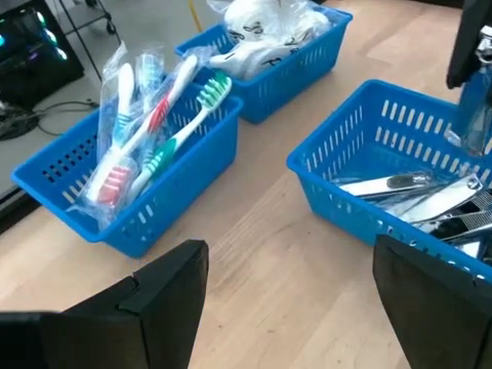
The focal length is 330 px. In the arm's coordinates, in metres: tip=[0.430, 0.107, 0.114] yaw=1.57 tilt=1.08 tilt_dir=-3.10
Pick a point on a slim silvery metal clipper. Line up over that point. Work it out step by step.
Slim silvery metal clipper: pixel (467, 132)
Where the gripper would land: (292, 349)
Offset right in the image ≈ 0.096 m
Offset up in the image ≈ 0.074 m
Image right, in the arm's axes = (cos(yaw), sin(yaw)) = (cos(1.57), sin(1.57)) = (0.001, 1.000)
Image up, in the arm's axes = (-sin(yaw), cos(yaw)) = (-1.000, 0.001)
Move = offset right × image right + offset up × image up = 0.096 × (0.001, 1.000) + 0.074 × (-1.000, 0.001) = (-0.074, 0.096) m
Goal = tip + move = (0.430, 0.107) + (-0.074, 0.096) = (0.356, 0.203) m
Distance to move = √((-0.074)² + 0.096²) = 0.121 m
Lined up before the move (within 0.02 m)? 0.121 ≥ 0.02, so no
